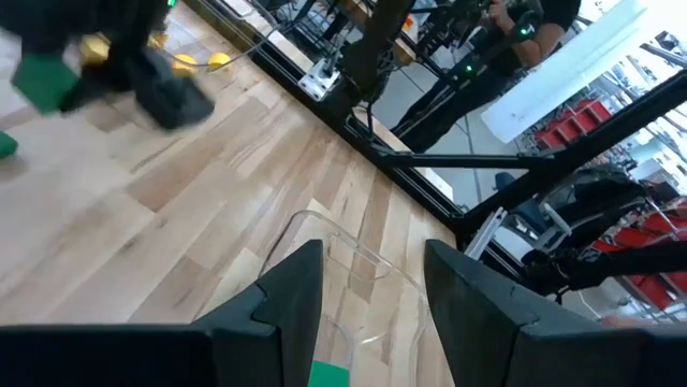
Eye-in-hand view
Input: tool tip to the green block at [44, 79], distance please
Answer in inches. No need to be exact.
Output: about 11 inches
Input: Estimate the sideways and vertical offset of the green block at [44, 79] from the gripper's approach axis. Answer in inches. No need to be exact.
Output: 9 inches left / 2 inches up
